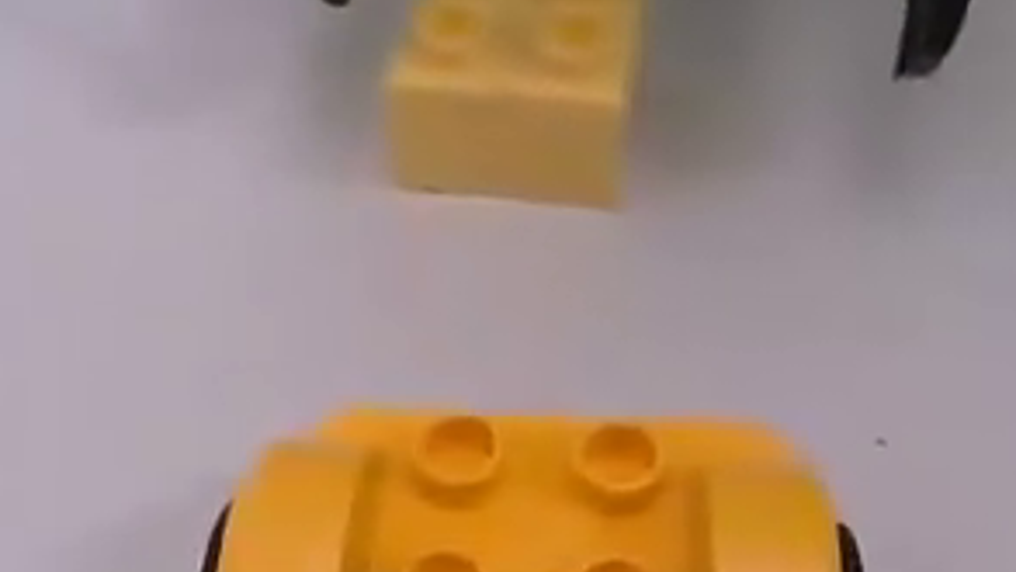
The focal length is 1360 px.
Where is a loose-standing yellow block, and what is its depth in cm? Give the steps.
Location: (511, 84)
Opposite edges: (396, 52), (637, 75)
Apparent size = √((637 - 396)² + (75 - 52)²) = 242 px
Physical size ≈ 3.3 cm
Distance from the camera = focal length · physical size / apparent size = 1360 · 3.3 / 242 = 18.5 cm
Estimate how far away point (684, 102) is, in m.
0.205
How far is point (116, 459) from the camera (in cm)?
16.8
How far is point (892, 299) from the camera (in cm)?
18.0
